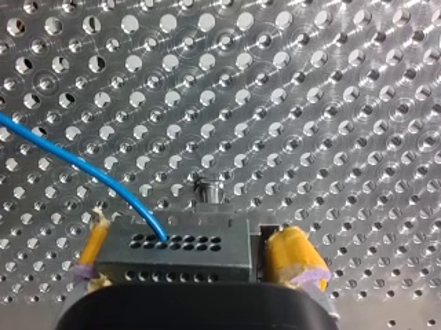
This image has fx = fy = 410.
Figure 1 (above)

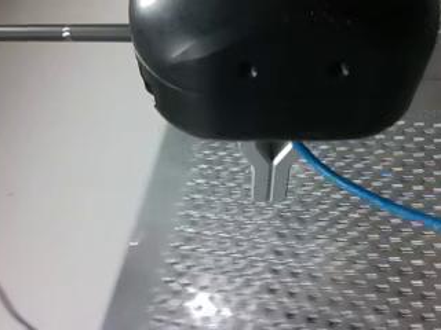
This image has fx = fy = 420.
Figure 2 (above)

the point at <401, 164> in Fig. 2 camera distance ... 443 mm
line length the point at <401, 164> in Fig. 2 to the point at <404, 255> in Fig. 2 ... 101 mm
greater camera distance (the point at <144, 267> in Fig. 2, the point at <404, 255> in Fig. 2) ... the point at <144, 267> in Fig. 2
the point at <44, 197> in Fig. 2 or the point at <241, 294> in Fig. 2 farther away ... the point at <44, 197> in Fig. 2
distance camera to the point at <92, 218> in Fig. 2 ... 514 mm
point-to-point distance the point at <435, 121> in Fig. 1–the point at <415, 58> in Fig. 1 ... 41 mm
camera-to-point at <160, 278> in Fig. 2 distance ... 448 mm
